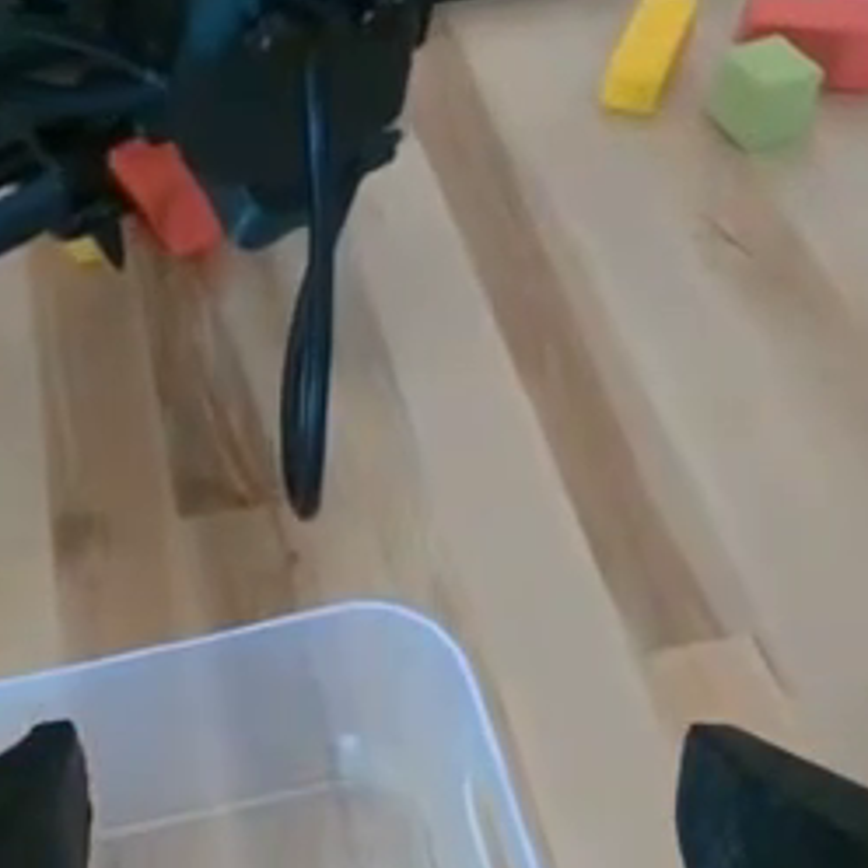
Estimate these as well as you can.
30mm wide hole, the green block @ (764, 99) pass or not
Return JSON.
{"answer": false}
